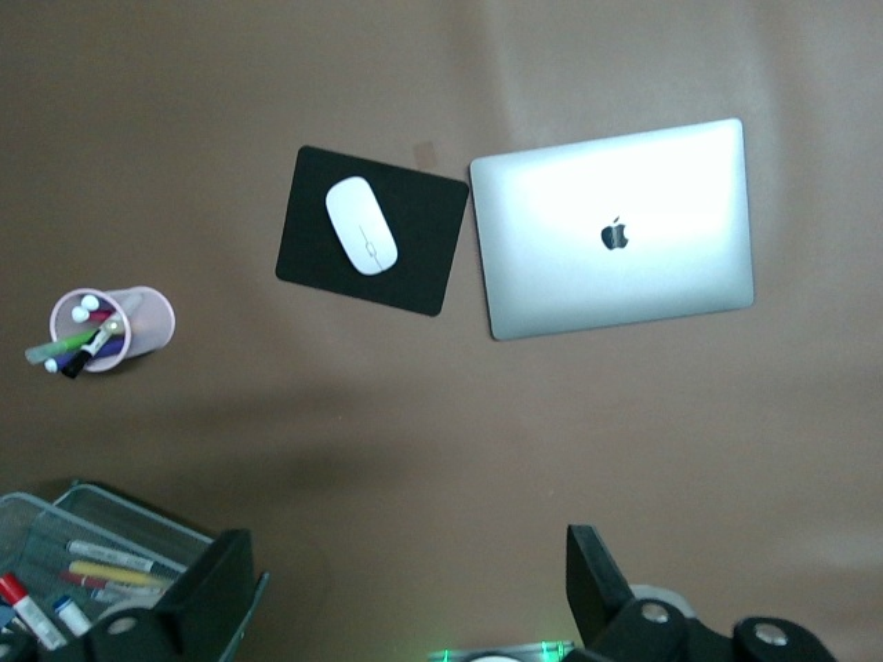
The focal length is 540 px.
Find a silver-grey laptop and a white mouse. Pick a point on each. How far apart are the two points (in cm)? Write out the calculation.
Silver-grey laptop: pixel (611, 231), depth: about 61.0 cm
White mouse: pixel (351, 203), depth: about 61.1 cm
Gap across the image: about 30.0 cm
Depth gap = 61.1 - 61.0 = 0.1 cm
Total distance = sqrt(gap across the image^2 + depth gap^2) = sqrt(30.0^2 + 0.1^2) = 30.0 cm
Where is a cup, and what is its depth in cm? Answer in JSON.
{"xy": [148, 323], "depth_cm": 62.3}
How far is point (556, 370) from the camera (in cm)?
64.2
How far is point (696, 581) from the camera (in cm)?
66.8
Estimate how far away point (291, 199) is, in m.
0.634
